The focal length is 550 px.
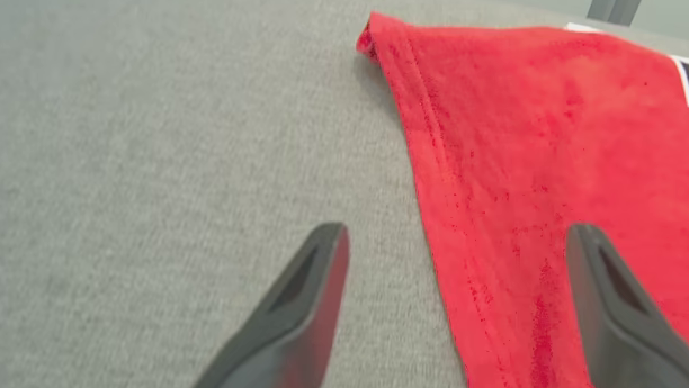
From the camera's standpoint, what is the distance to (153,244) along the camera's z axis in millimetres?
209

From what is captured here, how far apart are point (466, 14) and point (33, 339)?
0.308 metres

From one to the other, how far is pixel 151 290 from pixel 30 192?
0.068 m

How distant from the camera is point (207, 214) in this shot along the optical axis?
22.0 centimetres

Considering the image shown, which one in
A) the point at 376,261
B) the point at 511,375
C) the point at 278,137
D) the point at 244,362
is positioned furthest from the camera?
the point at 278,137

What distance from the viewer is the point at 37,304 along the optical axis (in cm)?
19.1

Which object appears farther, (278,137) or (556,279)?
(278,137)

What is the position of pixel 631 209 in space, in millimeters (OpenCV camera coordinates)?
(118, 6, 211)

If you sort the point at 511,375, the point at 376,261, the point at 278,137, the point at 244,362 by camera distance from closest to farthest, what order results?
the point at 244,362
the point at 511,375
the point at 376,261
the point at 278,137

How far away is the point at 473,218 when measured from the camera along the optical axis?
218 mm

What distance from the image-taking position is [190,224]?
0.216 metres

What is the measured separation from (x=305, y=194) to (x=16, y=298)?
0.334ft

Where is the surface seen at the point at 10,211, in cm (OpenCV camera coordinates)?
(-11.8, 0.7, 21.7)

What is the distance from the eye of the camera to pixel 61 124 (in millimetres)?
253

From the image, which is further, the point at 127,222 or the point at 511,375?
the point at 127,222

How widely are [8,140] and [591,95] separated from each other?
24.8 cm

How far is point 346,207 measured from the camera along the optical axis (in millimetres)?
225

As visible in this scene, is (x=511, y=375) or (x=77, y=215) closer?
(x=511, y=375)

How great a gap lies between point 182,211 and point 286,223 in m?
0.039

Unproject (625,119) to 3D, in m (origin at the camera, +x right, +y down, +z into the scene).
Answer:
(0.127, -0.034, 0.234)

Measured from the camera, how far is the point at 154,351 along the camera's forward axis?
181 mm

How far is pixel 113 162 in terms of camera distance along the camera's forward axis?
23.8 cm

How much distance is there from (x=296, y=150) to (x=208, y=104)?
52 mm
